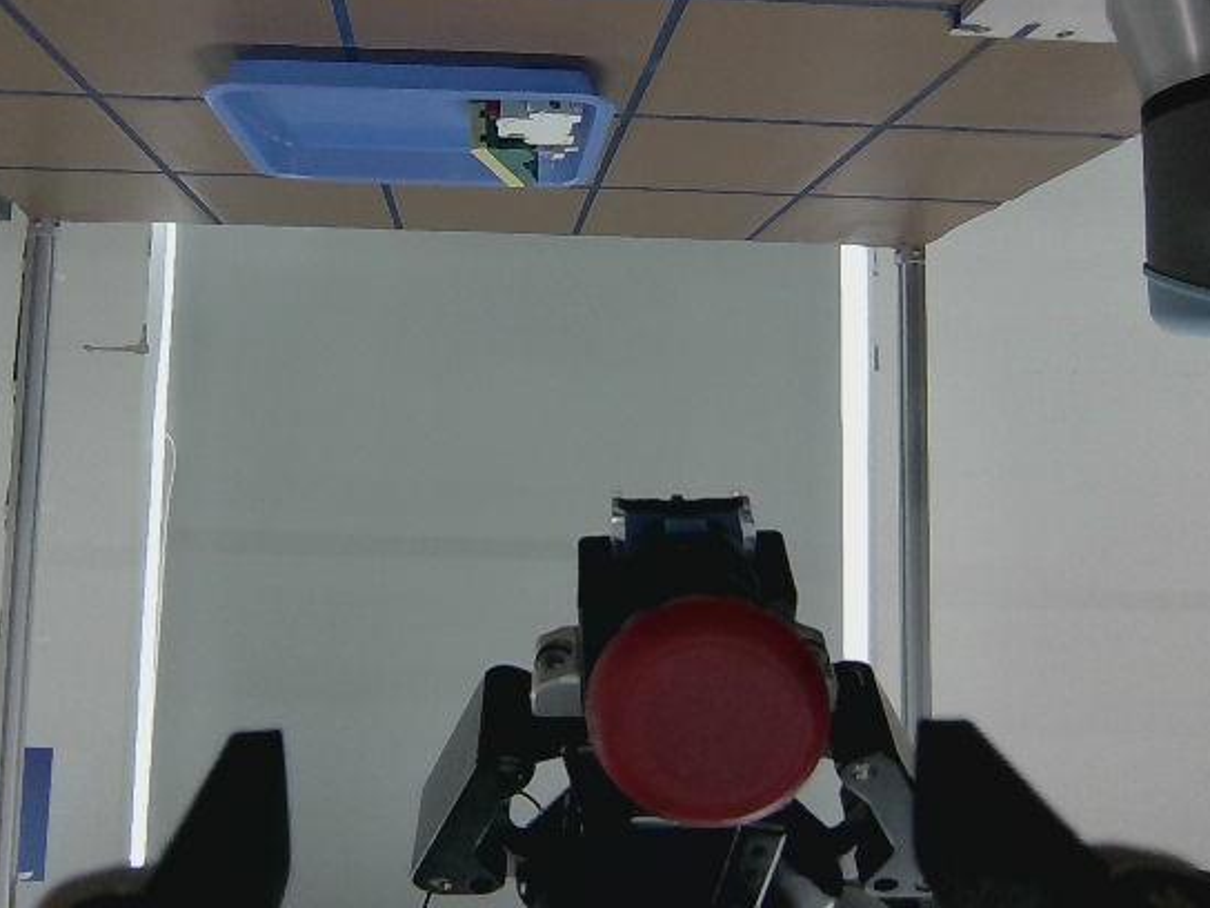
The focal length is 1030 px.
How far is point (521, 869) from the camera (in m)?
0.269
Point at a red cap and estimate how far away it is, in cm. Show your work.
Position in the image: (708, 697)
Opposite edges: (586, 712), (828, 712)
Span in pixels = 828 - 586 = 242 px
Real span ≈ 4.4 cm
Depth = focal length × real span / span in pixels = 1030 × 4.4 / 242 = 18.7 cm
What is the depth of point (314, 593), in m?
2.478
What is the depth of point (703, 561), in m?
0.219
